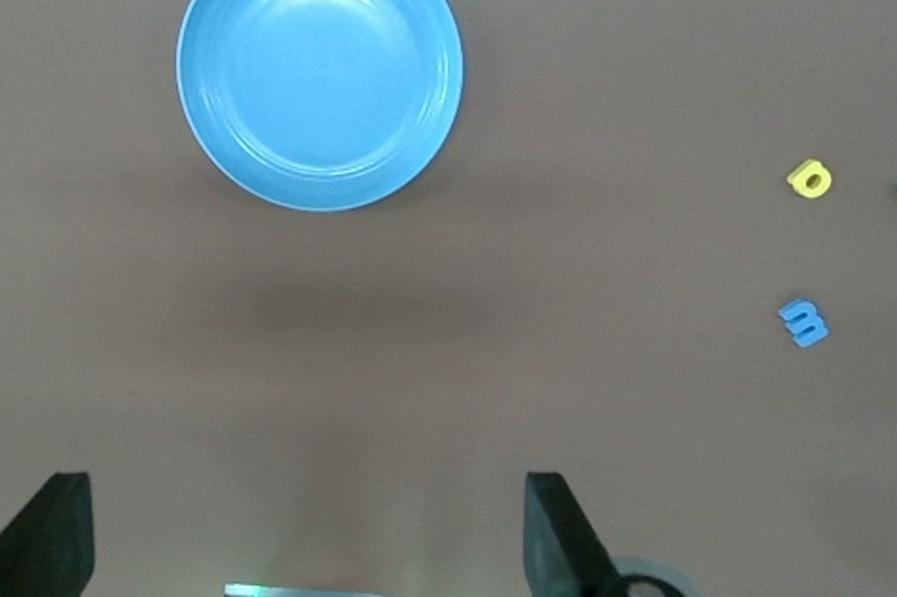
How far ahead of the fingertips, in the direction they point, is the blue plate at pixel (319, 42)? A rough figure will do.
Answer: 37 cm.
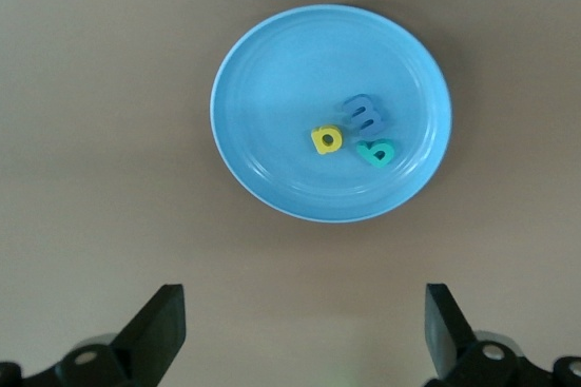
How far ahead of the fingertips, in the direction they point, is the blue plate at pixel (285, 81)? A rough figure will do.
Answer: 18 cm.
